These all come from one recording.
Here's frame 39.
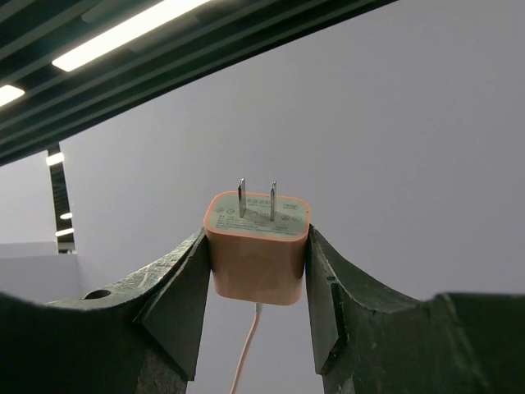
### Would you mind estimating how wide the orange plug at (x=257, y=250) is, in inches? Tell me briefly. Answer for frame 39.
For the orange plug at (x=257, y=250), the width is 1.5 inches.

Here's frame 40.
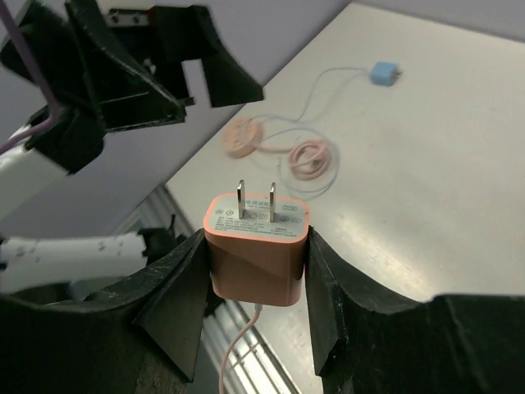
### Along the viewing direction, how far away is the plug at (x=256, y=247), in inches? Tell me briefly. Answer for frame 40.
The plug at (x=256, y=247) has a depth from the camera of 4.8 inches.

